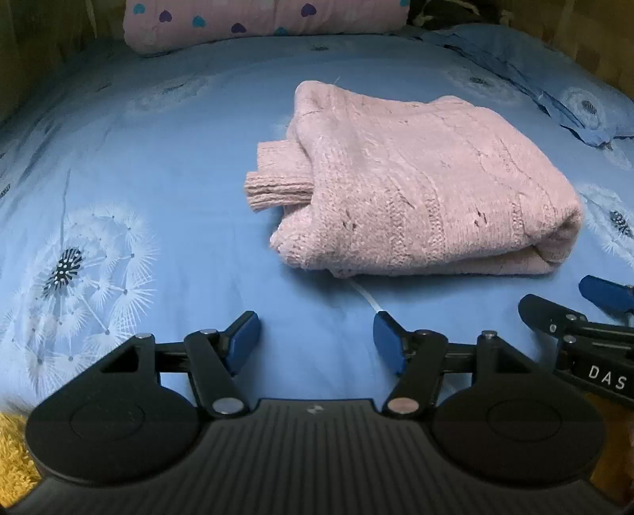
Question: How far is it from point (205, 122) over to point (219, 308) (centimetres)?
Answer: Around 28.4 cm, point to point.

Question: closer one? point (487, 414) / point (382, 184)
Answer: Point (487, 414) sits closer.

Question: quick q: point (280, 127) farther from cam than point (406, 476)? (Y/N)
Answer: Y

Question: is point (226, 2) further away than 26 cm from cam
(Y/N)
Answer: Y

